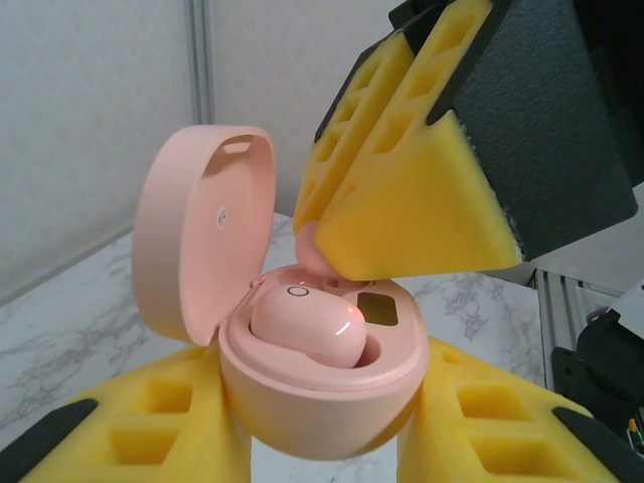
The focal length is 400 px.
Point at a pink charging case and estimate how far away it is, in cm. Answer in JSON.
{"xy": [204, 216], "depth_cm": 7.5}
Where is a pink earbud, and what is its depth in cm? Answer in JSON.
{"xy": [309, 321], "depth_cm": 6.5}
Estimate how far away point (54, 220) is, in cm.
61.4
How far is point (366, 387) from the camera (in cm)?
5.9
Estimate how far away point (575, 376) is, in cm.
48.2
